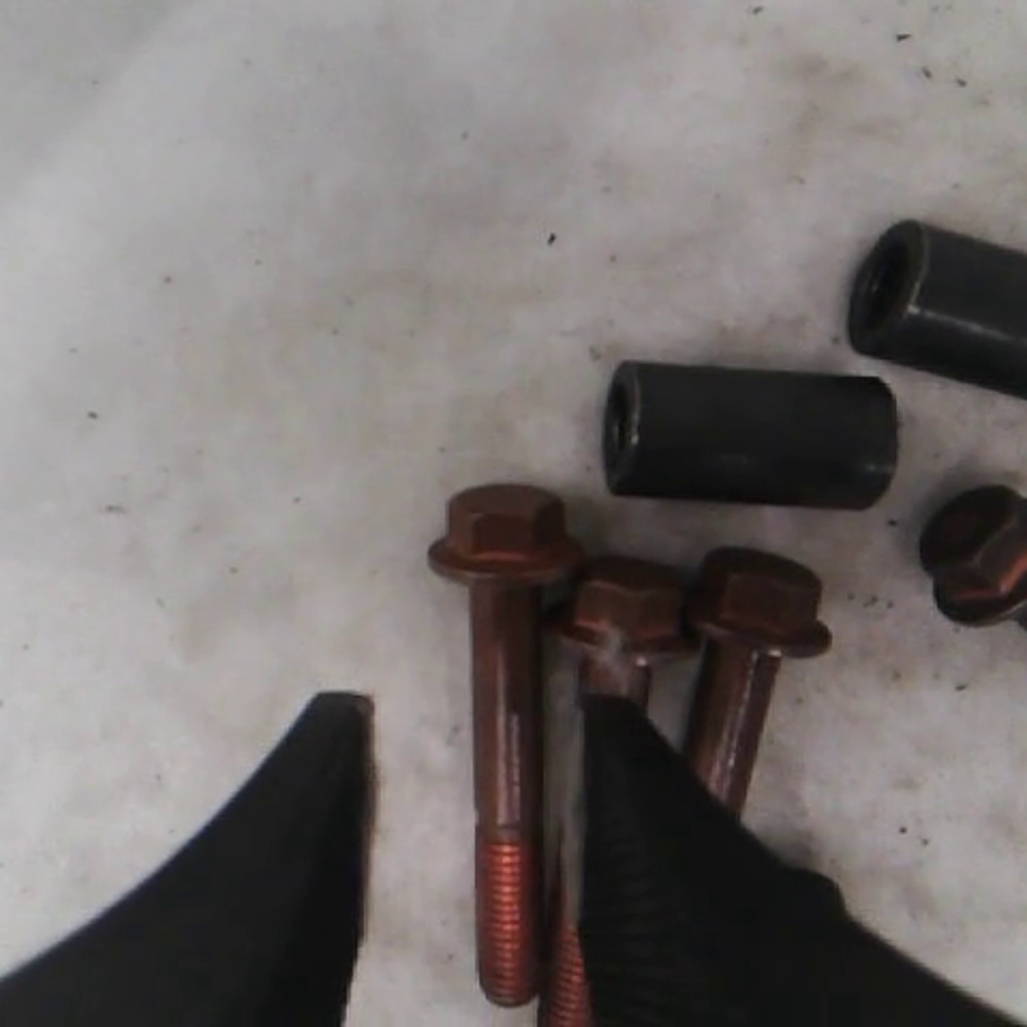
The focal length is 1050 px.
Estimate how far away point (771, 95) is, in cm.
13.9
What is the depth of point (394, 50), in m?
0.14
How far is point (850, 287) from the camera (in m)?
0.14
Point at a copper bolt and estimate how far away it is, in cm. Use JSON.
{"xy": [754, 604], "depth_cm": 13.5}
